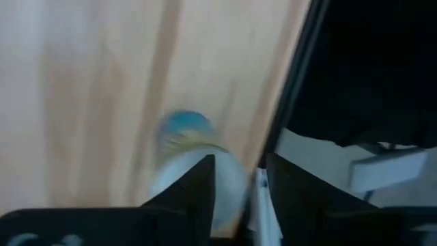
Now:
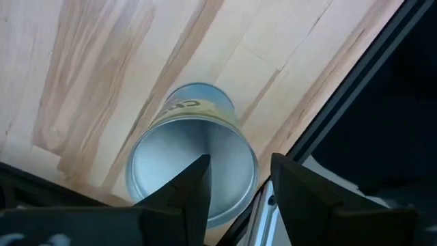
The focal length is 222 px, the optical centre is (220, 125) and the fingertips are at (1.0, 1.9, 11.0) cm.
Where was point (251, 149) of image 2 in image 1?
[237, 158]
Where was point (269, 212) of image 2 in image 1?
[265, 196]
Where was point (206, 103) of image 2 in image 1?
[190, 133]
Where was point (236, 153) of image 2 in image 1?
[227, 164]
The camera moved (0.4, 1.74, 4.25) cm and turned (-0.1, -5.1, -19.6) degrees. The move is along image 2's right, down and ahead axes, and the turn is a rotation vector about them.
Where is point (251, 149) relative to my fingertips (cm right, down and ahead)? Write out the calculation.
Same point in image 1: (237, 158)
Lens distortion: small, but the parallax is too slight for a reliable depth
Estimated depth ≈ 10.9 cm
Right of the camera = (x − centre x) × depth ÷ focal length = (251 − 220) × 10.9 ÷ 222 = 1.5 cm
Down from the camera = (y − centre y) × depth ÷ focal length = (149 − 125) × 10.9 ÷ 222 = 1.2 cm
Offset = (right, down, depth) − fingertips = (1.5, 1.2, 10.9) − (1.0, 1.9, 11.0) = (0.5, -0.7, -0.1) cm
Between the fingers? yes
